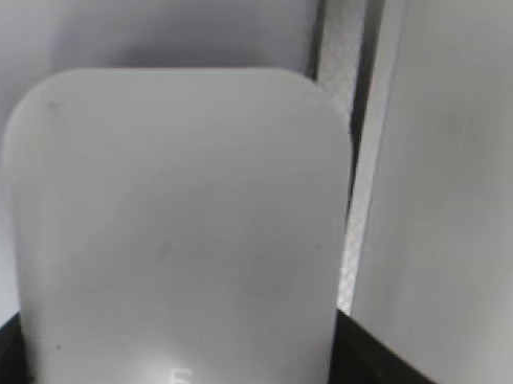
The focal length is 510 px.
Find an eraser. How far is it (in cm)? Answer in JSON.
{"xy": [175, 241], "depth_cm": 9.4}
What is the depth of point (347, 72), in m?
0.12
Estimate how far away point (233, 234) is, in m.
0.09
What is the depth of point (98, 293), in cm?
9.6
